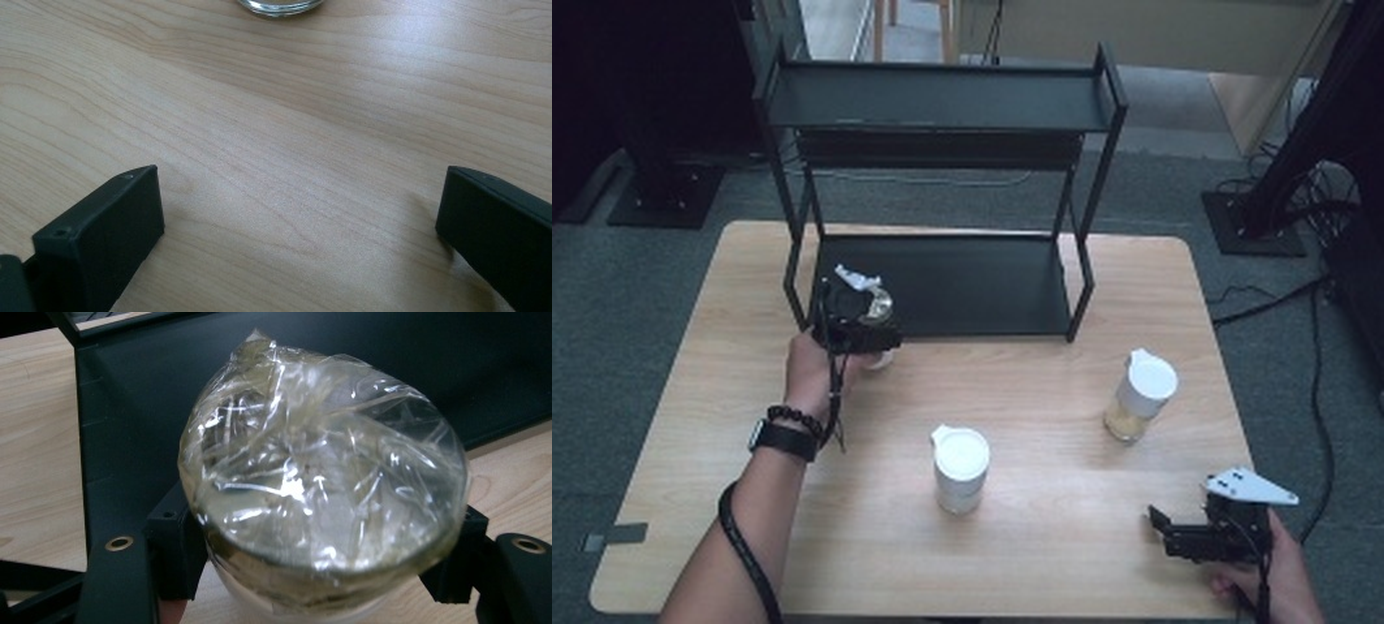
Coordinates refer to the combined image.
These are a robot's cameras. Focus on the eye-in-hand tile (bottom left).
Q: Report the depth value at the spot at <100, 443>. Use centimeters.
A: 18.2 cm or so.
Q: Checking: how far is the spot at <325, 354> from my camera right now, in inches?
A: Approximately 8.6 in.
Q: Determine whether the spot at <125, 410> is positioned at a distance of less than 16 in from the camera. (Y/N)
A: Y
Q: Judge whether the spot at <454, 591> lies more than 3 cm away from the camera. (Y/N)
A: Y
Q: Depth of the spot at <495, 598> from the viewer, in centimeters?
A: Depth: 6.4 cm.
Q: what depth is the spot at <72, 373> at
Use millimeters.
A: Estimated at 229 mm.
